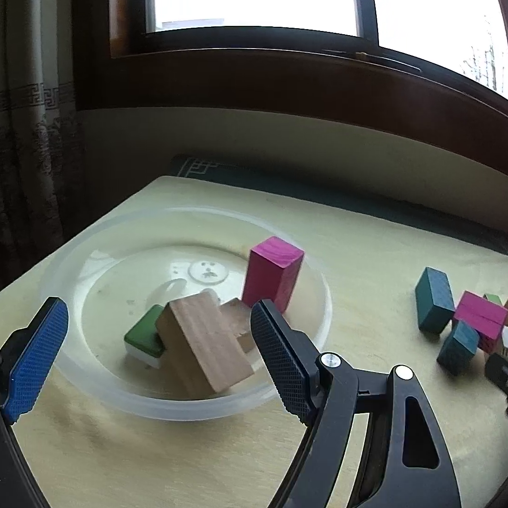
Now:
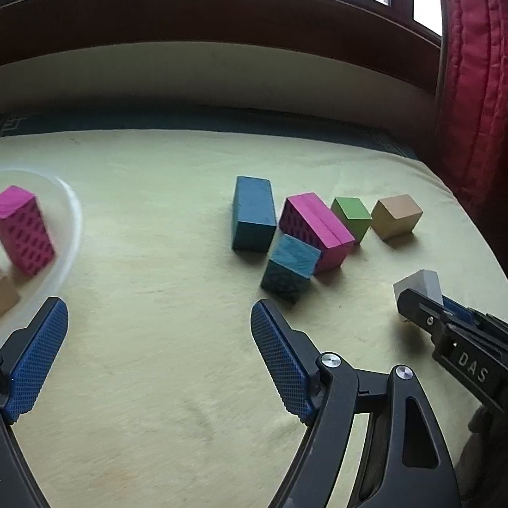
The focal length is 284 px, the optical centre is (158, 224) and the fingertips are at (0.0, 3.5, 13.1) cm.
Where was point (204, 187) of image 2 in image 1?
[394, 271]
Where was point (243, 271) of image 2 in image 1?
[426, 346]
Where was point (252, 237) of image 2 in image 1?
[435, 320]
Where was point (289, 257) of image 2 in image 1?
[464, 337]
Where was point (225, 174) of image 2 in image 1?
[407, 262]
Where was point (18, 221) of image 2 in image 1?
[287, 273]
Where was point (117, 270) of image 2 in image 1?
[342, 334]
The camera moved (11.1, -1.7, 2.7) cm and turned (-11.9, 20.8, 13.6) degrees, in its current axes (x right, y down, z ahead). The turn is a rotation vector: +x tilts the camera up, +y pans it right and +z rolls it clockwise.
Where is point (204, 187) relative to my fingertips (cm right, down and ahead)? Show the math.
Match in image 1: (394, 271)
Lens distortion: too large to triangulate
Estimated depth ≈ 27.0 cm
Right of the camera = (x − centre x) × depth ÷ focal length = (204 − 158) × 27.0 ÷ 284 = 4.4 cm
Down from the camera = (y − centre y) × depth ÷ focal length = (187 − 224) × 27.0 ÷ 284 = -3.5 cm
From the fingertips = (right, down, depth) − fingertips = (4.4, -3.5, 27.0) − (0.0, 3.5, 13.1) = (4.4, -7.0, 13.9) cm
Would the fingertips close on that exact spot? no
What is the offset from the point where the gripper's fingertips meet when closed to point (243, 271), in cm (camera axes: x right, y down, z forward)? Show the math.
Match in image 1: (426, 346)
Lens distortion: too large to triangulate
Estimated depth ≈ 19.5 cm
Right of the camera ≈ 6.1 cm
Down from the camera ≈ 3.4 cm
From the fingertips = (right, down, depth) − fingertips = (6.1, 3.4, 19.5) − (0.0, 3.5, 13.1) = (6.1, -0.1, 6.4) cm
Would the fingertips close on that exact spot? no
